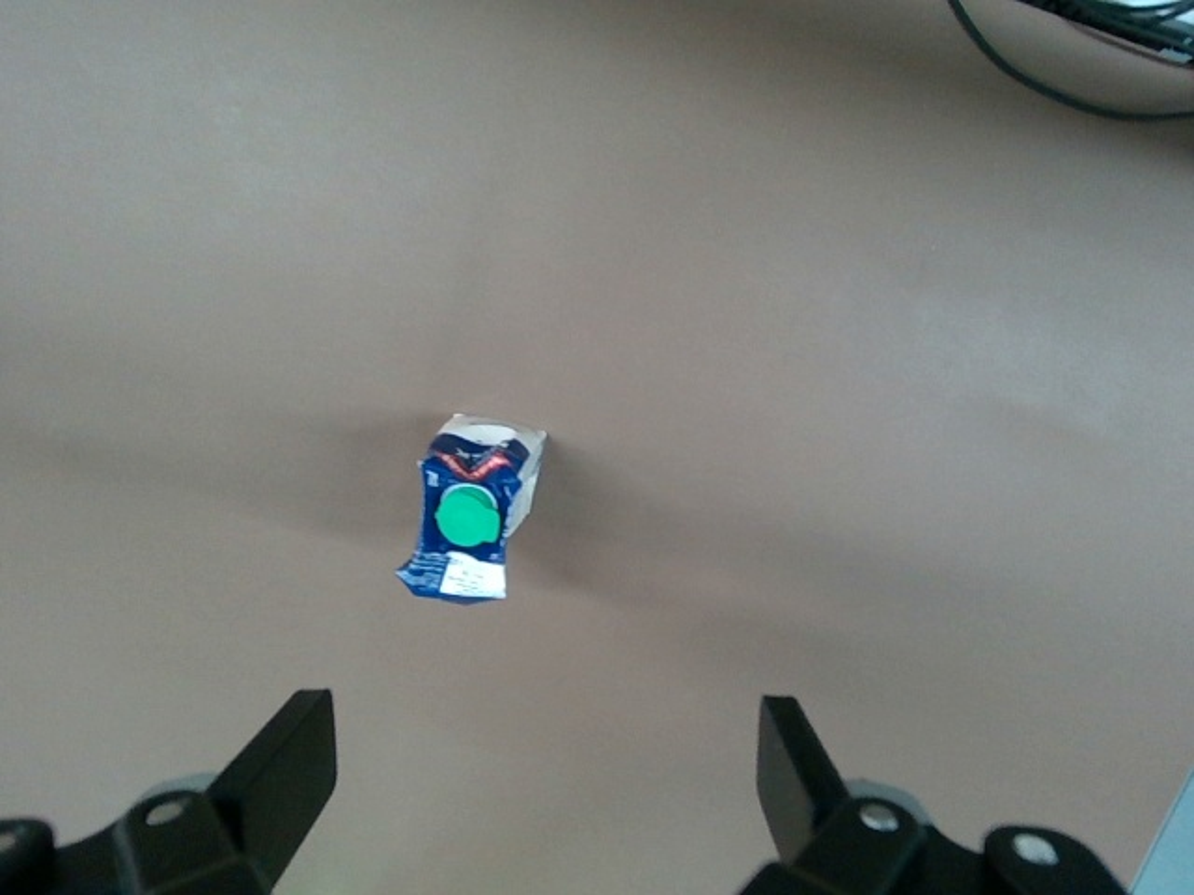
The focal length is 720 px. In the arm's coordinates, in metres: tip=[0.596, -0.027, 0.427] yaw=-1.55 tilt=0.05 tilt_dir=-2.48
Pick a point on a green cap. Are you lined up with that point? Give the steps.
Green cap: at (467, 517)
Where the gripper would land: (567, 443)
Gap right in the picture ≈ -0.054 m
Gap up in the picture ≈ -0.013 m
Picture right, in the arm's axes = (cos(yaw), sin(yaw)) = (cos(-1.55), sin(-1.55)) = (0.021, -1.000)
Picture up, in the arm's axes = (-sin(yaw), cos(yaw)) = (1.000, 0.021)
Move = gap right × picture right + gap up × picture up = -0.054 × (0.021, -1.000) + (-0.013) × (1.000, 0.021) = (-0.014, 0.054) m
Goal = tip + move = (0.596, -0.027) + (-0.014, 0.054) = (0.582, 0.027) m
Length of the move = √((-0.014)² + 0.054²) = 0.056 m
Lined up (within 0.02 m)? 0.056 ≥ 0.02, so no
